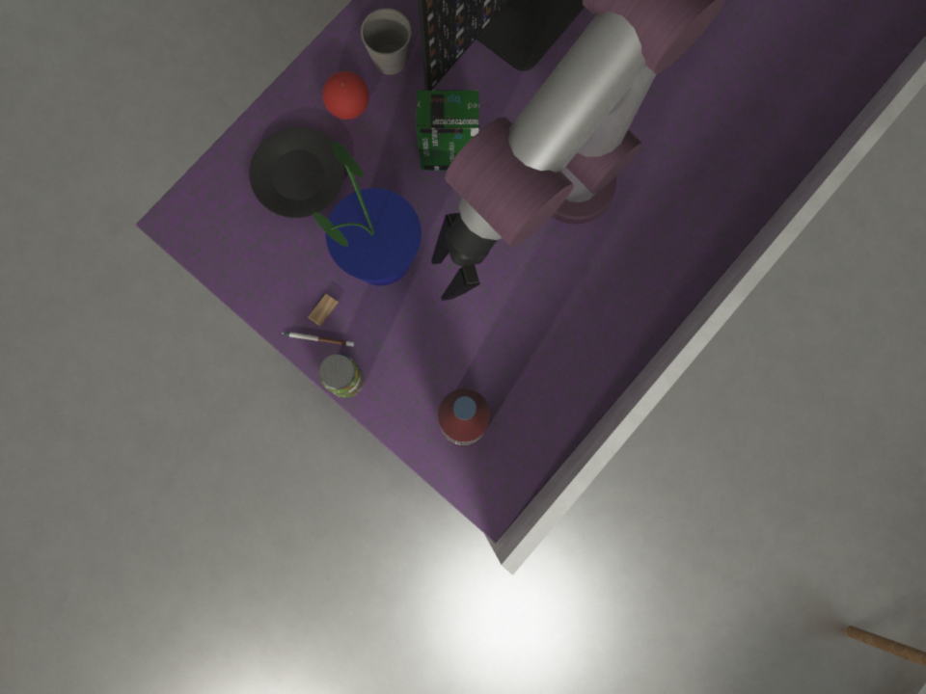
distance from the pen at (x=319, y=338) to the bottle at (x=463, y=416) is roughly 0.41 meters
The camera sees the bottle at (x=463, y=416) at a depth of 1.17 meters.
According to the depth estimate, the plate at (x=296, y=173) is 1.53 meters from the camera.
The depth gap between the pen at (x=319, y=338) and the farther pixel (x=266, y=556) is 0.70 meters.
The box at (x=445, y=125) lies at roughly 1.35 meters from the camera.
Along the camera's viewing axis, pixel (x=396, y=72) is 1.56 meters out.
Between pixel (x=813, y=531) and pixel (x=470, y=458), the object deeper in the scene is pixel (x=813, y=531).
